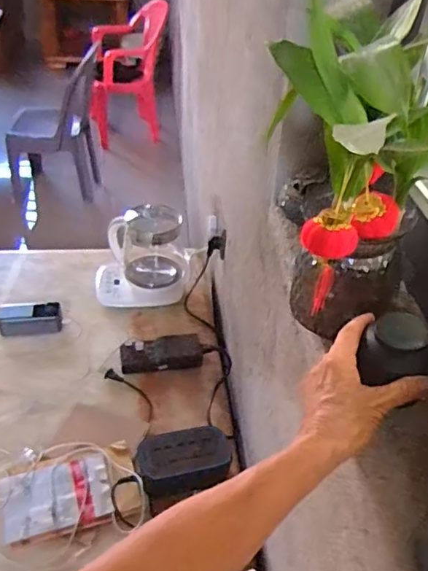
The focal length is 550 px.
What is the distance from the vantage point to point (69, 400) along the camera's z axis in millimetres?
1066

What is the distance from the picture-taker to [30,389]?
108.1 centimetres

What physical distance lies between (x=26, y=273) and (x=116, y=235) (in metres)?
0.24

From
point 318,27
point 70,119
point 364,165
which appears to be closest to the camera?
point 318,27

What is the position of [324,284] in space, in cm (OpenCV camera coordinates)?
(9.6, -0.1, 47.7)

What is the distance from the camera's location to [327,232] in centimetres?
43.2

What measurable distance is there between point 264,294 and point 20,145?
1.89 meters

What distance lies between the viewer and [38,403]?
3.397ft

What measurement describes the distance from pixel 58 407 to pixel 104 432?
10.1cm

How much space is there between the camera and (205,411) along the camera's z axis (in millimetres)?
1044

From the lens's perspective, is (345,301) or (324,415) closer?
(324,415)

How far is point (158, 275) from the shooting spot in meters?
1.30

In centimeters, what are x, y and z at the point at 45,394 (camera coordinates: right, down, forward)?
(-32.9, 21.4, 107.0)

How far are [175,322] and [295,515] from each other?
666mm

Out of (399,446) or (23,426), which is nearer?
(399,446)

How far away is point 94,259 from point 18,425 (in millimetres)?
528

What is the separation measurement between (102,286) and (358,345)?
3.067 feet

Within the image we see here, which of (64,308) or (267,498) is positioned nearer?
(267,498)

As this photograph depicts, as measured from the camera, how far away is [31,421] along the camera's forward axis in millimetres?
1011

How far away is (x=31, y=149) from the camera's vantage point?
241.6 centimetres

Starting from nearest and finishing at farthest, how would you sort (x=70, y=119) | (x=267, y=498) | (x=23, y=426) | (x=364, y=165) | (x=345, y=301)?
(x=267, y=498) → (x=364, y=165) → (x=345, y=301) → (x=23, y=426) → (x=70, y=119)

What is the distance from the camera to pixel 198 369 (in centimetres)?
112.2

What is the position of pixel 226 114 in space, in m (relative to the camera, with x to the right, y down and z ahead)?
(0.029, -0.392, 1.283)
